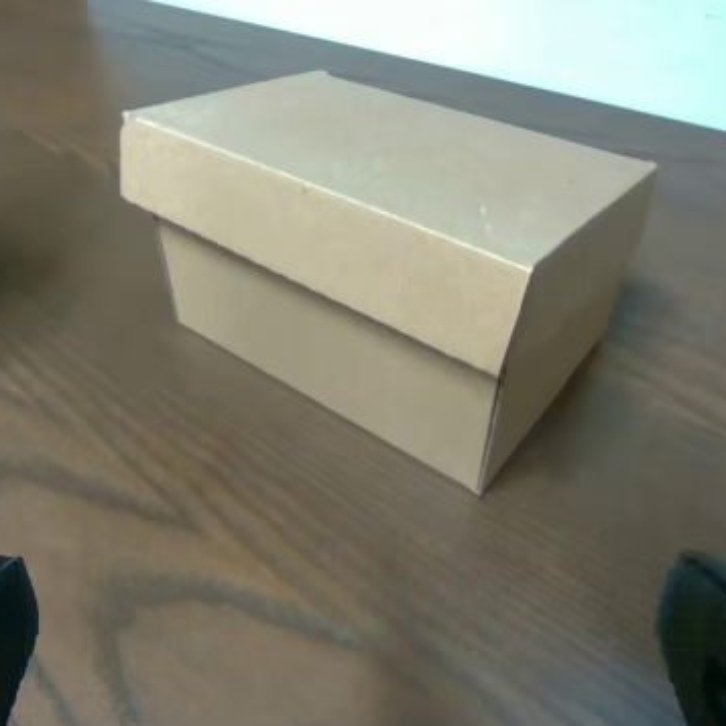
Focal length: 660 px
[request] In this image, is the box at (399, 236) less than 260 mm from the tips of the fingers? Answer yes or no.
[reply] Yes
